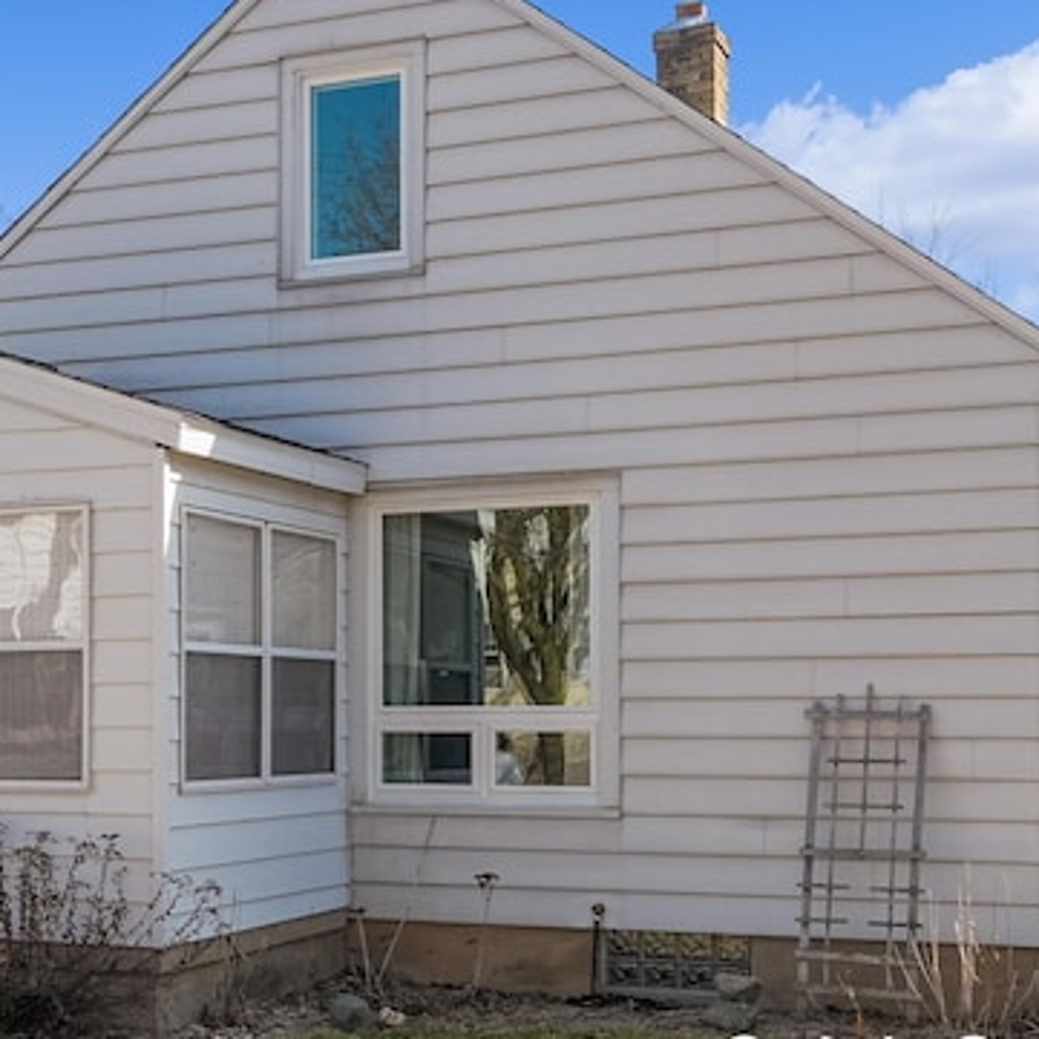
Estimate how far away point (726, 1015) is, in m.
8.984
